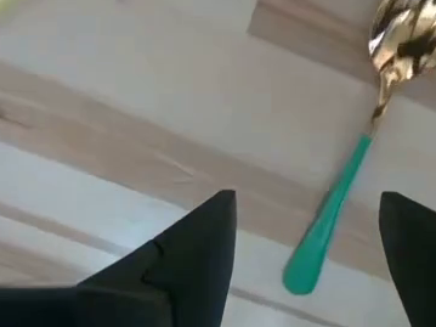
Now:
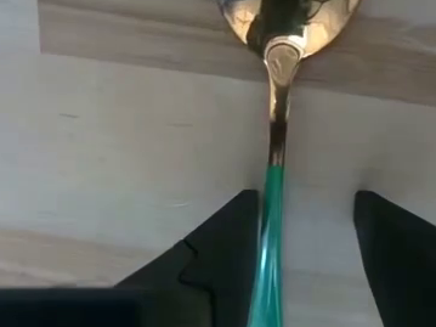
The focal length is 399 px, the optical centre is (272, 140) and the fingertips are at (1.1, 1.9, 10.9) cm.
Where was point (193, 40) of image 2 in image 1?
[340, 51]
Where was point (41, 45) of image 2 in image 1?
[248, 29]
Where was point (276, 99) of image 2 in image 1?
[383, 100]
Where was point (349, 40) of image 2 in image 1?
[432, 75]
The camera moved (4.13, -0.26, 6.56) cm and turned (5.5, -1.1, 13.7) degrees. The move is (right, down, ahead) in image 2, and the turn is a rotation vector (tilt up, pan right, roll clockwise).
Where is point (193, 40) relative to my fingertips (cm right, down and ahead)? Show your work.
Match in image 1: (340, 51)
Lens distortion: small
With the camera's turn undone = (340, 51) rotated by (-5.5, 1.1, -13.7) degrees = (328, 76)
Parallax in x = 328 - 193 = 135 px
Pixels from centre = 328 - 272 = 56 px
Depth = (focal length · move right - pixels from centre · move ahead) / parallax = (399 · 4.13 - 56 · 6.56) / 135 = (1647.87 - 367.36) / 135 = 1280.51 / 135 = 9.5 cm
Right of the camera = (x - centre x) · depth / focal length = (193 - 272) · 9.5 / 399 = -1.9 cm
Down from the camera = (y - centre y) · depth / focal length = (40 - 140) · 9.5 / 399 = -2.4 cm
Offset = (right, down, depth) - fingertips = (-1.9, -2.4, 9.5) - (1.1, 1.9, 10.9) = (-3.0, -4.3, -1.4) cm
Between the fingers? no
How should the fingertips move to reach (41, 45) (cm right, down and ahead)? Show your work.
Match in image 1: (248, 29)
Lens distortion: small
With the camera's turn undone = (248, 29) rotated by (-5.5, 1.1, -13.7) degrees = (236, 77)
Parallax in x = 236 - 41 = 195 px
Pixels from centre = 236 - 272 = -36 px
Depth = (focal length · move right - pixels from centre · move ahead) / parallax = (399 · 4.13 - (-36) · 6.56) / 195 = (1647.87 - (-236.16)) / 195 = 1884.03 / 195 = 9.7 cm
Right of the camera = (x - centre x) · depth / focal length = (41 - 272) · 9.7 / 399 = -5.6 cm
Down from the camera = (y - centre y) · depth / focal length = (45 - 140) · 9.7 / 399 = -2.3 cm
Offset = (right, down, depth) - fingertips = (-5.6, -2.3, 9.7) - (1.1, 1.9, 10.9) = (-6.7, -4.2, -1.2) cm
Between the fingers? no
